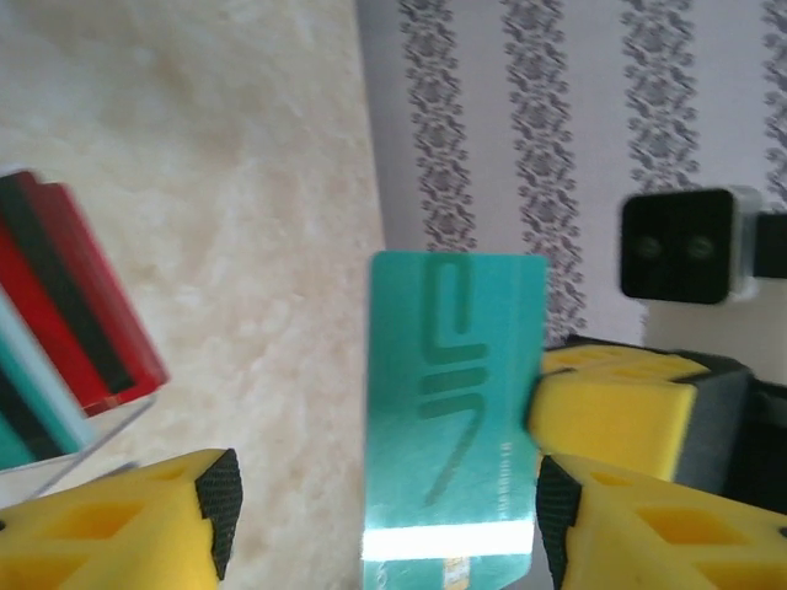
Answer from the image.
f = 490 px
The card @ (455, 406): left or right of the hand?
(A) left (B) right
B
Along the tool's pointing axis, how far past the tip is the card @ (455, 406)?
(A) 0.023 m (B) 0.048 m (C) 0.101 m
A
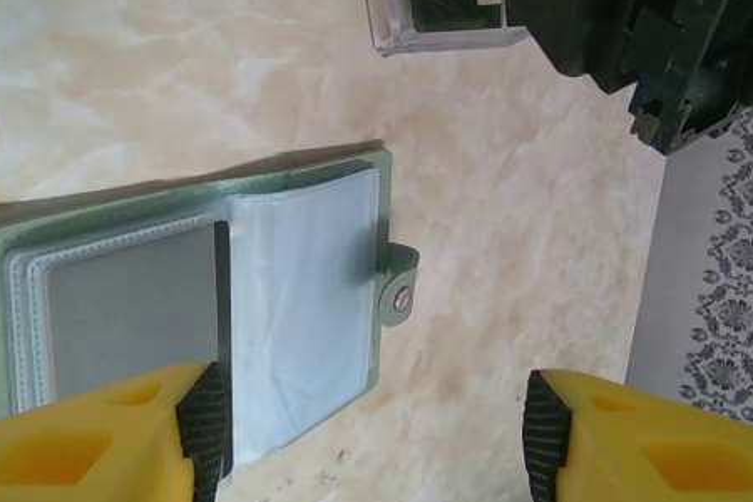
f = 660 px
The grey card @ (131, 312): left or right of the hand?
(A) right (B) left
B
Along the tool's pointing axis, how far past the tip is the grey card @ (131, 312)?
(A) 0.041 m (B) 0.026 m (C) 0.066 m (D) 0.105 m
C
